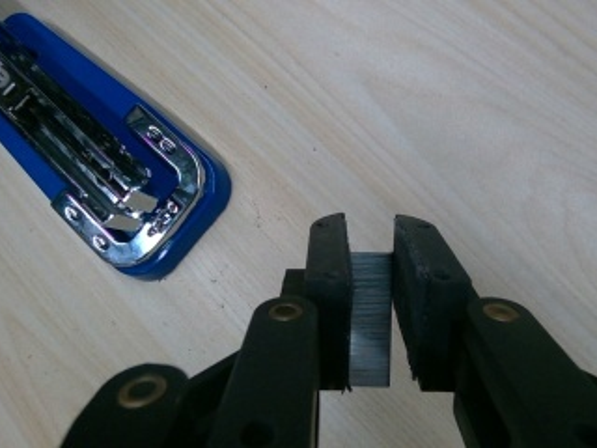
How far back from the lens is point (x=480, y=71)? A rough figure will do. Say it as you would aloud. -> One hundred fifty-one millimetres.
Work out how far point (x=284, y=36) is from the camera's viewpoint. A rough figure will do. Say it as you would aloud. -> One hundred seventy-three millimetres.
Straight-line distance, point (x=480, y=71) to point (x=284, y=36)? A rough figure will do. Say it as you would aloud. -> Eighty-two millimetres.
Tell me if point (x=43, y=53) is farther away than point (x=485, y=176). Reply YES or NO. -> YES.
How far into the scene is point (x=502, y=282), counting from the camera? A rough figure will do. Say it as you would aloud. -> One hundred thirty-eight millimetres.
